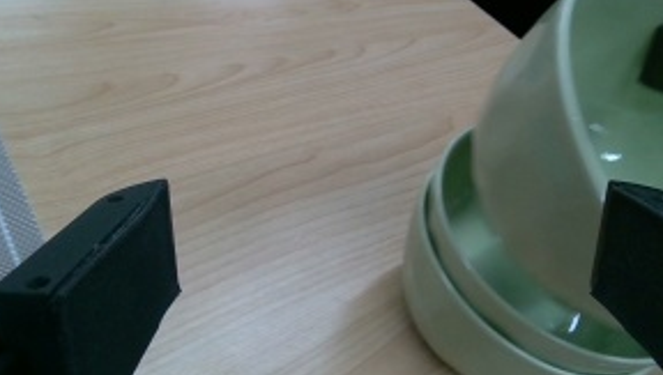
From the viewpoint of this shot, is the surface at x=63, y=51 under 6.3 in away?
No
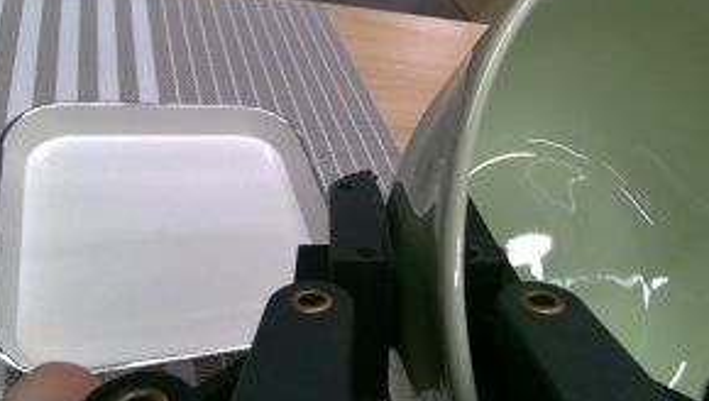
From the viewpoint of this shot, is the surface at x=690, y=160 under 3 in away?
No
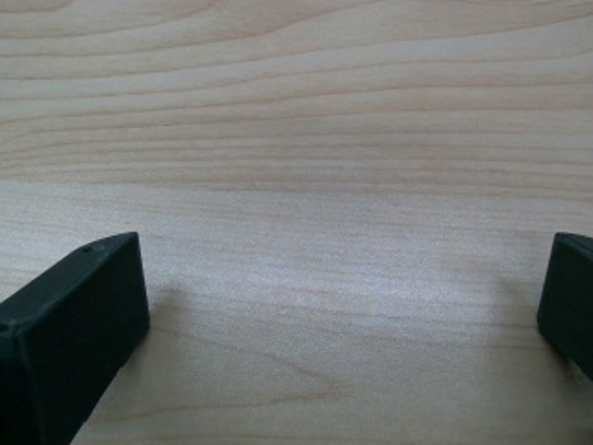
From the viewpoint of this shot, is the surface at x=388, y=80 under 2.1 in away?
No
